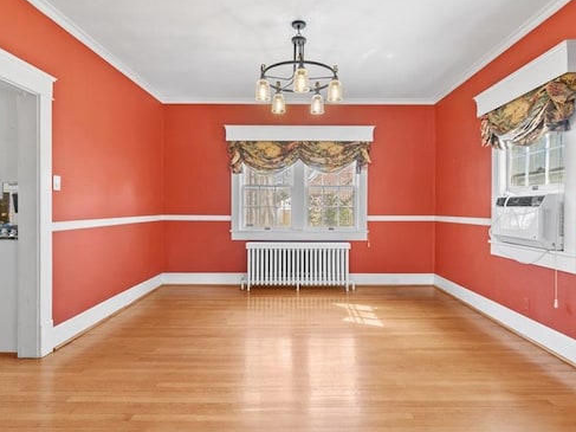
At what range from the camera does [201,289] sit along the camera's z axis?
5.35m

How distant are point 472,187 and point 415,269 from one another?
1.69m

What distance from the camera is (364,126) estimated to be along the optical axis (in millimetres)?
5462

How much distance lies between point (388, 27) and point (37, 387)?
12.6ft

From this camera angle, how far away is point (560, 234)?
9.23 ft

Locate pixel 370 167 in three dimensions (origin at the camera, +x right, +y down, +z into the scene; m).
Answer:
(1.23, -0.72, 5.51)

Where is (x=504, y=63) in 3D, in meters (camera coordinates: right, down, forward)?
(2.14, -1.51, 3.61)

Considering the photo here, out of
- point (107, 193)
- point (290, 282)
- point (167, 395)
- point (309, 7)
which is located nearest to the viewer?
point (167, 395)

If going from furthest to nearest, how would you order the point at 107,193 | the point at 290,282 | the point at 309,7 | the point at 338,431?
the point at 290,282, the point at 107,193, the point at 309,7, the point at 338,431

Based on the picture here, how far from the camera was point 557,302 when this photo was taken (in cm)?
293

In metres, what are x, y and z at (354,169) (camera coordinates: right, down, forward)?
(1.00, -0.69, 5.58)

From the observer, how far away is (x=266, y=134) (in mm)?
5416

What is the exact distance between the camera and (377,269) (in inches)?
219

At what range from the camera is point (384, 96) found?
5294 mm

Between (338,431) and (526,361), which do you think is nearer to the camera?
(338,431)

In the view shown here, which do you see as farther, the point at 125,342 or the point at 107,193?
the point at 107,193

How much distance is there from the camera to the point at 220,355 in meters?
3.05

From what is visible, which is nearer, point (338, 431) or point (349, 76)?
point (338, 431)

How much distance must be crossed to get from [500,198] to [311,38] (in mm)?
2370

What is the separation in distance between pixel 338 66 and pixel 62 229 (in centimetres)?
320

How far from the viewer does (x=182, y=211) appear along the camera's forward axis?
18.5ft

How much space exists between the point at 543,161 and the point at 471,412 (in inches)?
86.8

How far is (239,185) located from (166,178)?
1095mm
